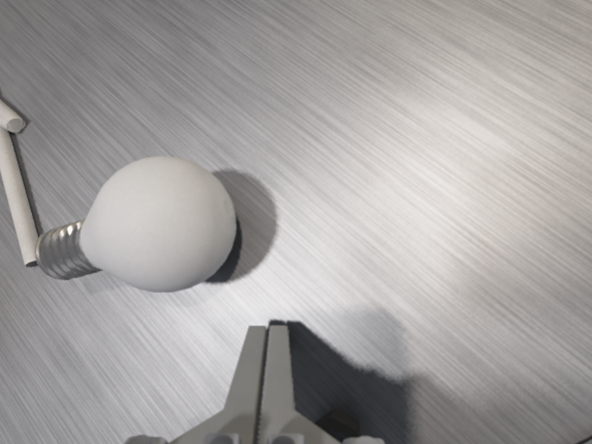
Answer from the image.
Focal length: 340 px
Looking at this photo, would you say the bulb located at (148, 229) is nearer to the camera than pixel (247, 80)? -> Yes
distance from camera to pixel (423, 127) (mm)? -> Maybe 104 millimetres.
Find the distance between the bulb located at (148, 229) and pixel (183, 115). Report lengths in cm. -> The distance is about 6.2 centimetres.
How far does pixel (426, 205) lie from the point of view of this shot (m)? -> It's about 0.101 metres away.
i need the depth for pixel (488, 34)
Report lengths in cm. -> I'd estimate 10.4 centimetres.
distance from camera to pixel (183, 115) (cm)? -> 12.6 centimetres from the camera.
